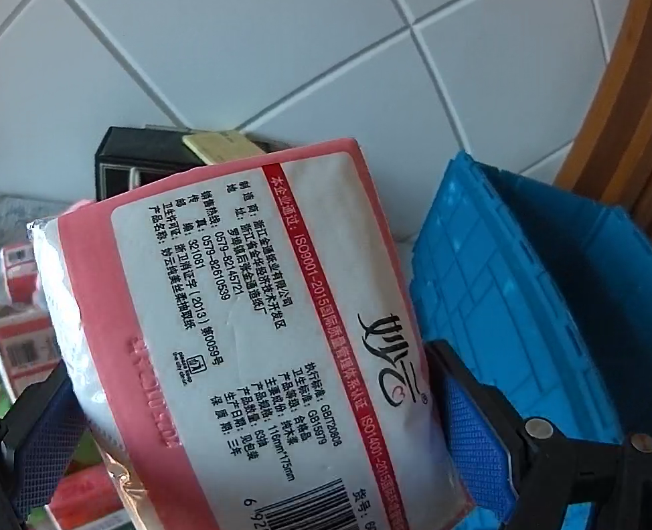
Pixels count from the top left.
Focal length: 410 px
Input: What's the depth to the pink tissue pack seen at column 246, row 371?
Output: 8.6cm
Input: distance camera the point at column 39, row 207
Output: 66.2cm
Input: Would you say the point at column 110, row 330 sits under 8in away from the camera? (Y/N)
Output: Y
